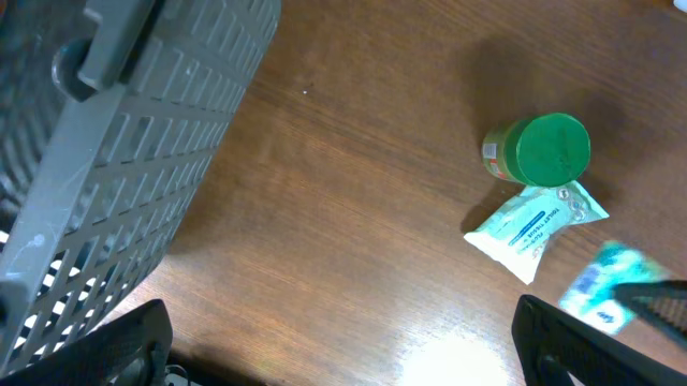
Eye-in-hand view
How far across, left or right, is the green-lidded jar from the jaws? right by 169 mm
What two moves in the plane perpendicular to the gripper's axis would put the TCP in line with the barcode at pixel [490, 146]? right by 150 mm; down by 42 mm
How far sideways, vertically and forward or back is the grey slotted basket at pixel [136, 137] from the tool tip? left by 110 mm; up by 18 mm; forward by 106 mm
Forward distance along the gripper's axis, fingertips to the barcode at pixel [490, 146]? 275 mm
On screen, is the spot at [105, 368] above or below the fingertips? below
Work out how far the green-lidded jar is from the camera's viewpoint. 304 mm
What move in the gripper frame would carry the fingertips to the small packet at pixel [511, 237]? right by 175 mm; down by 130 mm; forward by 237 mm
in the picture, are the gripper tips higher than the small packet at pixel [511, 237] no
